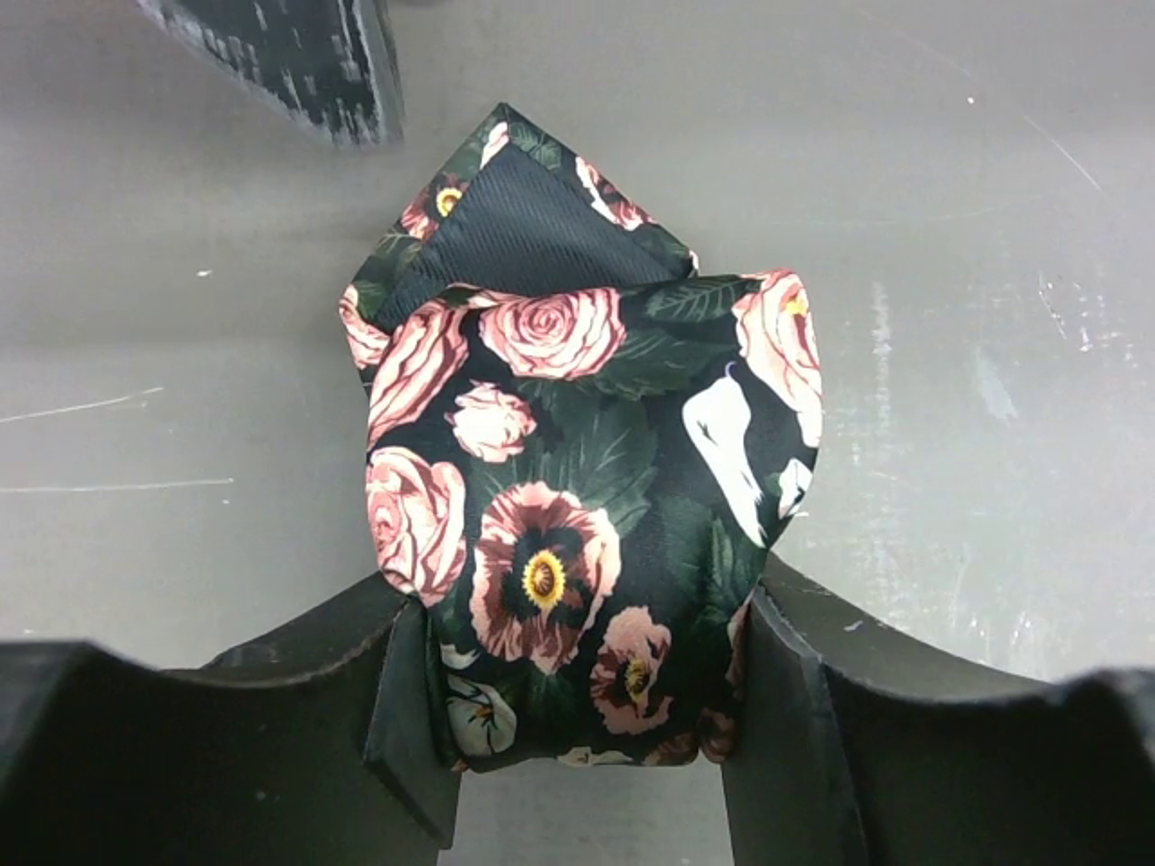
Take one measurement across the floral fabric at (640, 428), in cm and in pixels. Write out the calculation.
Physical size ≈ 6.2 cm
Opposite edges: (367, 467), (819, 403)
Size in the image = √((819 - 367)² + (467 - 403)²) = 457 px
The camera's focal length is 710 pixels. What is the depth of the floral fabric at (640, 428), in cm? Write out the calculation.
Depth = focal length × physical size / size in the image = 710 × 6.2 / 457 = 9.6 cm
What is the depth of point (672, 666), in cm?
9.1
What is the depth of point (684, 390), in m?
0.095
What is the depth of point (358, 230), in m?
0.160
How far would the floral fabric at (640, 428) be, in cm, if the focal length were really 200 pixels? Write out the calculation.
Depth = focal length × physical size / size in the image = 200 × 6.2 / 457 = 2.7 cm
